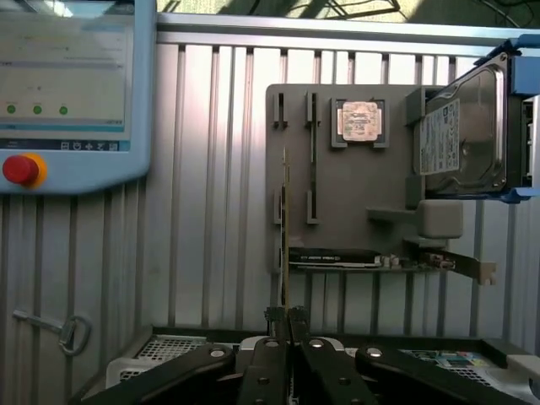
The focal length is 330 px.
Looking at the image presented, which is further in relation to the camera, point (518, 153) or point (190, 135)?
point (190, 135)

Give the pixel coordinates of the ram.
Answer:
[285,236]

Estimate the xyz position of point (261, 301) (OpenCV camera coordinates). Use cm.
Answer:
(-0.8, 11.0, 38.5)

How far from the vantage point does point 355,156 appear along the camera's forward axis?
0.38 m

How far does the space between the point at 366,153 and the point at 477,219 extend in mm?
154

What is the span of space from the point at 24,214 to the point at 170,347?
9.00 inches

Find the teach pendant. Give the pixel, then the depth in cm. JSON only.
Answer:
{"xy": [71, 85], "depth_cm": 35.2}

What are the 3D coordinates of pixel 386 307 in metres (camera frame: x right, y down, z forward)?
(0.138, 0.118, 0.389)

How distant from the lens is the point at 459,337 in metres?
0.38

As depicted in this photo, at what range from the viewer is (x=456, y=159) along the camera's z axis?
288 mm

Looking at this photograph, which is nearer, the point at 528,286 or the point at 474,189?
the point at 474,189

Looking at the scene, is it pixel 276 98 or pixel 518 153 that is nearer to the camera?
pixel 518 153

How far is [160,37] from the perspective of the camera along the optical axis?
1.260ft

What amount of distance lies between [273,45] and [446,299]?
1.184 feet

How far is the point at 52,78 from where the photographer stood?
1.154 ft

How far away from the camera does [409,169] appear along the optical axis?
1.241 feet

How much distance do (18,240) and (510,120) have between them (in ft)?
1.63

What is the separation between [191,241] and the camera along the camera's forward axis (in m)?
0.38

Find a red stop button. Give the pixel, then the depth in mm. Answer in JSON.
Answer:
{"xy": [21, 170], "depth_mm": 326}

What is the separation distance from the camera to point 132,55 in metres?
0.35
